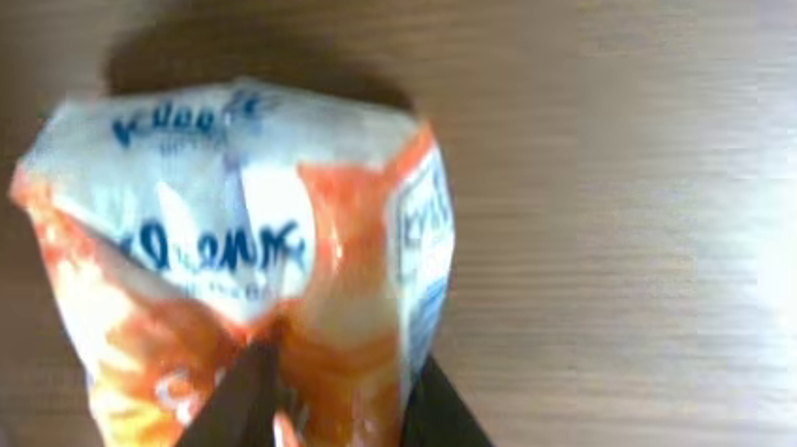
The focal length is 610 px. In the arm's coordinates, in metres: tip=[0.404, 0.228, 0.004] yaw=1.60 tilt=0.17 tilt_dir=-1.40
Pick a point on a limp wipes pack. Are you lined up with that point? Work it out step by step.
Limp wipes pack: pixel (234, 203)
Going straight down, the gripper lands at: (329, 378)
Error right in the image ≈ -0.011 m
Error up in the image ≈ 0.033 m
Image right, in the arm's axes = (cos(yaw), sin(yaw)) = (cos(1.60), sin(1.60)) = (-0.029, 1.000)
Image up, in the arm's axes = (-sin(yaw), cos(yaw)) = (-1.000, -0.029)
Move = error right × image right + error up × image up = -0.011 × (-0.029, 1.000) + 0.033 × (-1.000, -0.029) = (-0.033, -0.012) m
Goal = tip + move = (0.404, 0.228) + (-0.033, -0.012) = (0.371, 0.216) m
Length of the move = √((-0.033)² + (-0.012)²) = 0.035 m
Lined up (within 0.02 m)? 0.035 ≥ 0.02, so no
